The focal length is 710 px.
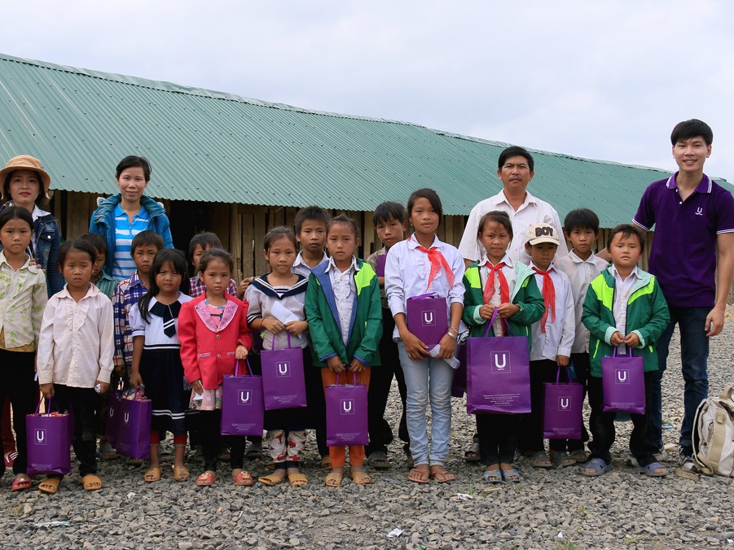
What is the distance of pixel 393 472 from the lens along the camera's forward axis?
179 inches

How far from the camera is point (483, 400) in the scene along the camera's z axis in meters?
4.22

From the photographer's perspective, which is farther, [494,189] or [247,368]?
[494,189]

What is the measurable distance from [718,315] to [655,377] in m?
0.55

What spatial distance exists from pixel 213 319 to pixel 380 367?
112cm

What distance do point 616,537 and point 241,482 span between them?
83.8 inches

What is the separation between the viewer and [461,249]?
16.1ft

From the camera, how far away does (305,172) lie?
1223cm

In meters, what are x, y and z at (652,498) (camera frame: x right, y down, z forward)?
(1.61, 1.26, 3.99)

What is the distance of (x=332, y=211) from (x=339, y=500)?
26.8ft

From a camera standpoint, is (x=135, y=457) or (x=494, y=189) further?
(x=494, y=189)

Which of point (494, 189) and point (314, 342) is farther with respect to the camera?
point (494, 189)

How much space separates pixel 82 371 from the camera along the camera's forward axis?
4.22 metres

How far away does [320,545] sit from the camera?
3.34m

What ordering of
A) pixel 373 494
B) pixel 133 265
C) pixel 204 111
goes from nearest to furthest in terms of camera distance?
pixel 373 494 → pixel 133 265 → pixel 204 111

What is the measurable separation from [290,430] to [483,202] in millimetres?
1987

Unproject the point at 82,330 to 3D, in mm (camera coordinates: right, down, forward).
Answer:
(-1680, 330, 4248)

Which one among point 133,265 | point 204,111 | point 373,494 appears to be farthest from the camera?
point 204,111

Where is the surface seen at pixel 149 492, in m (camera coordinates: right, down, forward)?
(-1.26, 1.27, 4.17)

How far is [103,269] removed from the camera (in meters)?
4.91

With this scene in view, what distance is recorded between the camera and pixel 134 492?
164 inches

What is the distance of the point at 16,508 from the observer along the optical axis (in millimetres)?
3923

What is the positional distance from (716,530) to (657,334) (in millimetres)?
1286
